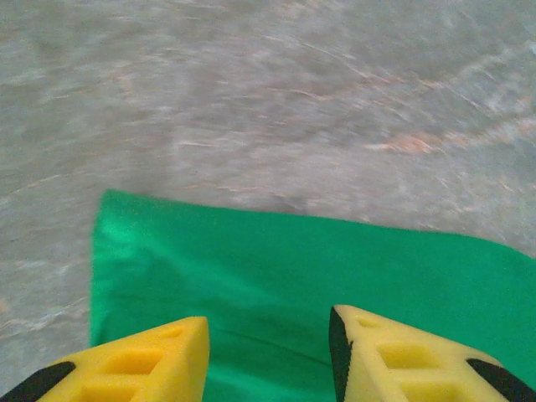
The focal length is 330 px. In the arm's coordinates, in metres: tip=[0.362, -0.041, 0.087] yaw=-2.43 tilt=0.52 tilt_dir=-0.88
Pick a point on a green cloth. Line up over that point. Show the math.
Green cloth: pixel (266, 274)
Spot straight below the gripper: (268, 282)
Error right in the picture: about 0.000 m
Error up in the picture: about 0.004 m
Picture right, in the arm's axes = (cos(yaw), sin(yaw)) = (cos(-2.43), sin(-2.43)) = (-0.757, -0.653)
Picture up, in the arm's axes = (-sin(yaw), cos(yaw)) = (0.653, -0.757)
Move = error right * picture right + error up * picture up = 0.000 * (-0.757, -0.653) + 0.004 * (0.653, -0.757) = (0.003, -0.003) m
New position = tip + move = (0.362, -0.041) + (0.003, -0.003) = (0.365, -0.044) m
Length of the move = sqrt(0.003^2 + (-0.003)^2) = 0.004 m
Lined up before the move (within 0.02 m)? 0.004 < 0.02, so yes
